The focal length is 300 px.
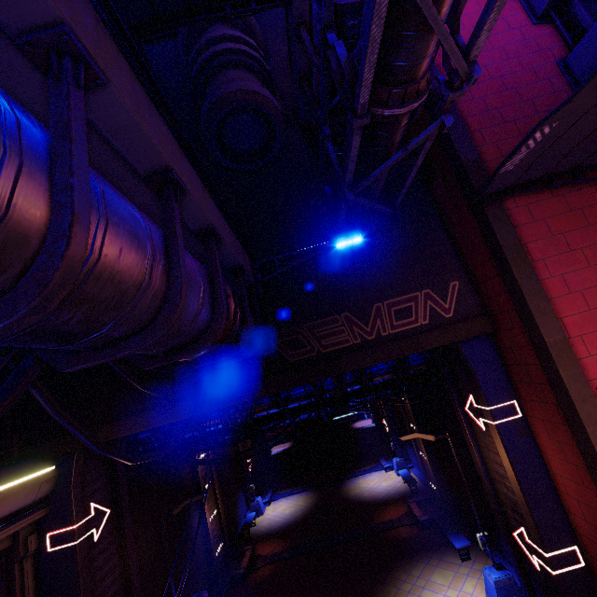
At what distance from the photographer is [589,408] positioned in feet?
21.7

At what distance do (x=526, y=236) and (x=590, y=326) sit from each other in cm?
256

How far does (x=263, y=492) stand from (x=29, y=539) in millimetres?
20968

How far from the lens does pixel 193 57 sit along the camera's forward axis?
10.0 metres

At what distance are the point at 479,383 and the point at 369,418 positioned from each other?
3852 cm

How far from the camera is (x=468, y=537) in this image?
14273 mm

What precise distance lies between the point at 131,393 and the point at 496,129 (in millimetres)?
13227

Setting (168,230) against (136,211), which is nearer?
(136,211)

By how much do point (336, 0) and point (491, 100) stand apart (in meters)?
5.35

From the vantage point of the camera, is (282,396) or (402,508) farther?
(402,508)

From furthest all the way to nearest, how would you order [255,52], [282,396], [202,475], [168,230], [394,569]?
[202,475]
[394,569]
[282,396]
[255,52]
[168,230]

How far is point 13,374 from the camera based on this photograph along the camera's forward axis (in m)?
3.11

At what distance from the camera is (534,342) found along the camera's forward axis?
7301 millimetres

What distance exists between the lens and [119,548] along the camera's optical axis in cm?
1038

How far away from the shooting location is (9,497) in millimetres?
7645

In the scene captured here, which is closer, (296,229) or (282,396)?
(296,229)

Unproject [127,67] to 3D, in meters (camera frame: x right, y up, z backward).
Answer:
(-1.64, 2.21, -2.85)

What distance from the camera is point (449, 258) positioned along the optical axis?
9.73 metres

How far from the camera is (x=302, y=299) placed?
9.70m

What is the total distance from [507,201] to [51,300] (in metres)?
9.67

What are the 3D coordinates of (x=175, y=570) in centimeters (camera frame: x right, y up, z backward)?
(-546, -1210, -1328)

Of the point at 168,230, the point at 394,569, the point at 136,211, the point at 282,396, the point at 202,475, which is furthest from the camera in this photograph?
the point at 202,475

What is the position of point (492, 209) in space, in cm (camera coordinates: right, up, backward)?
(501, 230, -772)
